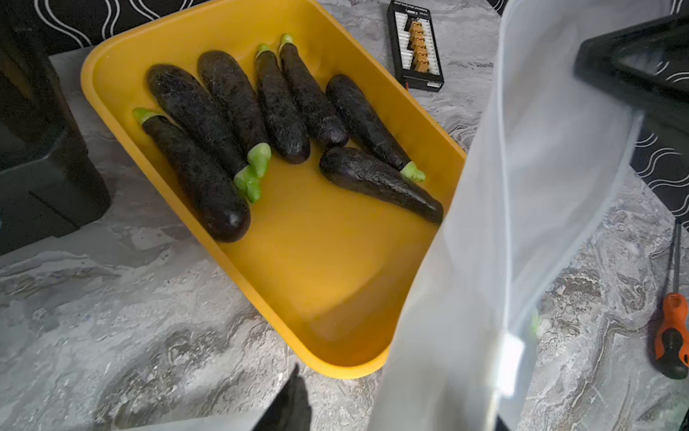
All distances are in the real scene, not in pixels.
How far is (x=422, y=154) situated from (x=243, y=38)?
0.24 m

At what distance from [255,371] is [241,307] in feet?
0.18

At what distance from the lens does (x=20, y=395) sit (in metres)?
0.27

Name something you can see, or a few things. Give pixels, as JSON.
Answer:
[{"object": "stiff slider", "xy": [510, 363]}]

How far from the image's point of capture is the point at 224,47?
15.20 inches

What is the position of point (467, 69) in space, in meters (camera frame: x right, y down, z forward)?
(0.196, -0.216, 0.501)

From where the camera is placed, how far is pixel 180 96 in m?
0.33

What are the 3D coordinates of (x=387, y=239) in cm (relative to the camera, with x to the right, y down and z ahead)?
(5.0, 2.4, 36.5)

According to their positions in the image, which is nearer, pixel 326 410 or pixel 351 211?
pixel 326 410

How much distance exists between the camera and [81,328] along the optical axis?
11.37 inches

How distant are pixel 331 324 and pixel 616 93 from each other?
27.3 cm

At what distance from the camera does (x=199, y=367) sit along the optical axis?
29.3cm

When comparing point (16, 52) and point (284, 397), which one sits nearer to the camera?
point (284, 397)

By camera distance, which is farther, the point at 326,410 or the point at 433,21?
the point at 433,21

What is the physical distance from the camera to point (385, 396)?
9.7 cm

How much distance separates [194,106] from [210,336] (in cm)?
19.9

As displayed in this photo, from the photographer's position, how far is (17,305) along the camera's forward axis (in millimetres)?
288

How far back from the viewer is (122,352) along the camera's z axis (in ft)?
0.94
